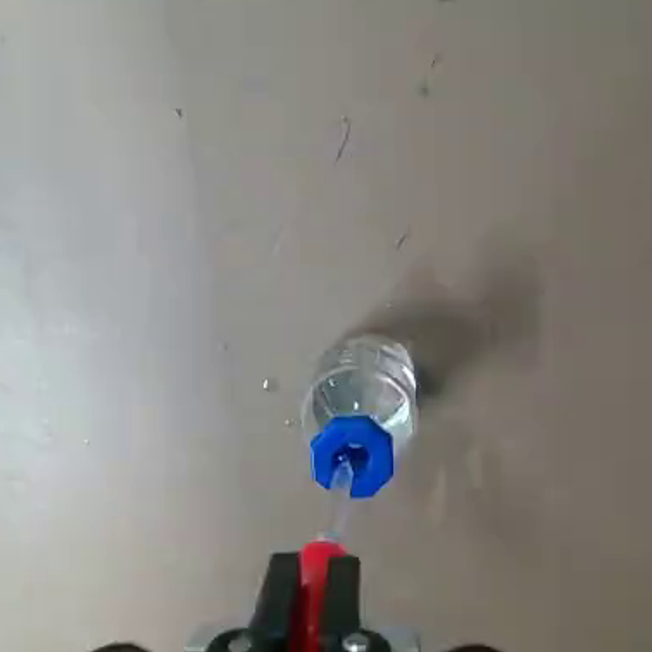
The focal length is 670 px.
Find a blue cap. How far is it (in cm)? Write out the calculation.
Position in the image: (357, 440)
Edge pixels: (313, 457), (394, 457)
Apparent size = 394 - 313 = 81 px
True size ≈ 3.3 cm
Distance = focal length × true size / apparent size = 670 × 3.3 / 81 = 27.3 cm
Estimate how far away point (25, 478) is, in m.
0.411
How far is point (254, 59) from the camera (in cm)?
33.2
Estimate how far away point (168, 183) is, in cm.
35.2
